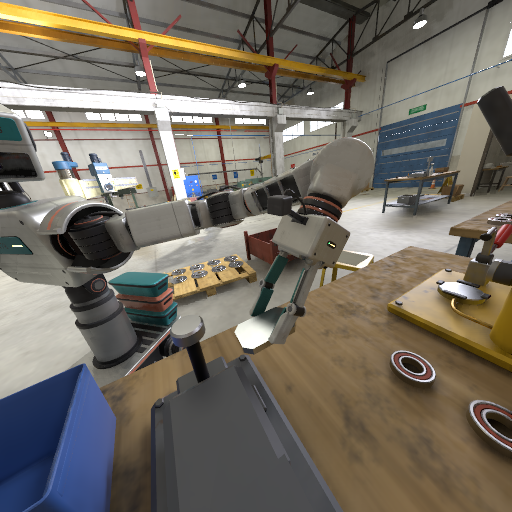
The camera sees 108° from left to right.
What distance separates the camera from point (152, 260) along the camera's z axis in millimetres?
3640

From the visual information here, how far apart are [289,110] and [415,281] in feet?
36.21

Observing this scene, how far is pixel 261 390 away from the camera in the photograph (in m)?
0.28

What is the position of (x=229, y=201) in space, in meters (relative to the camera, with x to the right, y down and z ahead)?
(-0.071, -0.146, 0.495)

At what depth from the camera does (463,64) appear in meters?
7.43

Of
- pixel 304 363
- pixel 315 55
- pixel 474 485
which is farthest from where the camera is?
pixel 315 55

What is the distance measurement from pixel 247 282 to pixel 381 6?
51.083ft

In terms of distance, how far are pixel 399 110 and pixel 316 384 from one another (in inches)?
554.06

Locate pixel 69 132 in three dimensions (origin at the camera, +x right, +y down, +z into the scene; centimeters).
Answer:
(-1174.1, -777.5, 1165.6)

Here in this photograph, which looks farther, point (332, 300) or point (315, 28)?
point (315, 28)

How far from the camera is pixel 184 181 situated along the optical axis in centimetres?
830.6

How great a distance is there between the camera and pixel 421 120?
887.6 centimetres

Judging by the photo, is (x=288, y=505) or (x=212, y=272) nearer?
(x=288, y=505)

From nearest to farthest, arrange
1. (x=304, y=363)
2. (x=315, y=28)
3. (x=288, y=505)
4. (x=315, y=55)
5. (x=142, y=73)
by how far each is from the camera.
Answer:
(x=288, y=505) → (x=304, y=363) → (x=142, y=73) → (x=315, y=28) → (x=315, y=55)

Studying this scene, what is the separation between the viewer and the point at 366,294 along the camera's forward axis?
53.7cm

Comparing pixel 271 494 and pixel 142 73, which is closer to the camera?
pixel 271 494

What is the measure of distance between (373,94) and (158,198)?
51.690 feet

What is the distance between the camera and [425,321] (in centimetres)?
39.5

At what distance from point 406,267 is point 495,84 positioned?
40.434 feet

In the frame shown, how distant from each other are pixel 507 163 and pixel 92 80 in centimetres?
1975.5

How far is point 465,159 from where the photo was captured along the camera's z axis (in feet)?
19.35

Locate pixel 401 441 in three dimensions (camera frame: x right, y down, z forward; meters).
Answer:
(0.192, 0.245, 0.245)

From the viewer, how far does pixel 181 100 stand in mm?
6861
